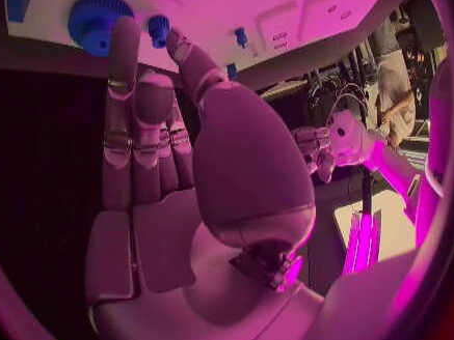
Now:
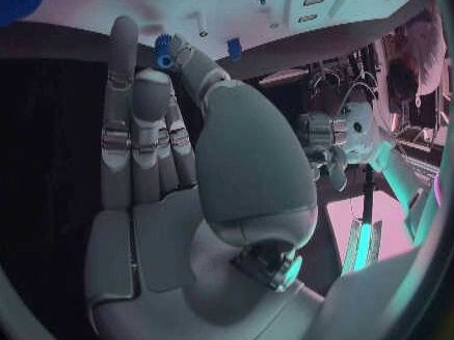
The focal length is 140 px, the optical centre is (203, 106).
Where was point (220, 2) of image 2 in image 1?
[220, 46]
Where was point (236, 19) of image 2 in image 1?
[231, 53]
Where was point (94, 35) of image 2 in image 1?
[140, 66]
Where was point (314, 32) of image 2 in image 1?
[292, 52]
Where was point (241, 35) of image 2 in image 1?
[236, 62]
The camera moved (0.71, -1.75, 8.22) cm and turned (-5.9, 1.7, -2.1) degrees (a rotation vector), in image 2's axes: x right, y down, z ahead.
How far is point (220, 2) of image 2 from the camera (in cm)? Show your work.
Match in image 1: (220, 46)
Lens distortion: too large to triangulate
Depth by eye ≈ 11.0 cm
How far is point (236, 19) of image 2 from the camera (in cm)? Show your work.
Match in image 1: (231, 53)
Lens distortion: too large to triangulate
Depth by eye ≈ 14.1 cm
